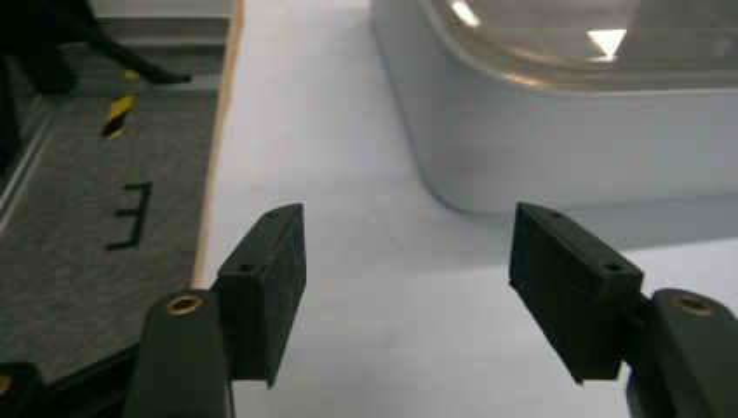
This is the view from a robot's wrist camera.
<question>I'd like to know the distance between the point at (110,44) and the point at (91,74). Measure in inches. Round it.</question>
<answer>Approximately 8 in.</answer>
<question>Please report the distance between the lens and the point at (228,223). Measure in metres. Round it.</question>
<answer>Approximately 0.17 m.</answer>
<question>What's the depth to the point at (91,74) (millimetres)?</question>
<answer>Approximately 1225 mm.</answer>
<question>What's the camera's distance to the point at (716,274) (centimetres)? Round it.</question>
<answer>Approximately 17 cm.</answer>
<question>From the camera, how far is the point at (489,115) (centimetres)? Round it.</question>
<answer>Approximately 14 cm.</answer>
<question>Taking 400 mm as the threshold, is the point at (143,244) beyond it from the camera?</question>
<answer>Yes.</answer>
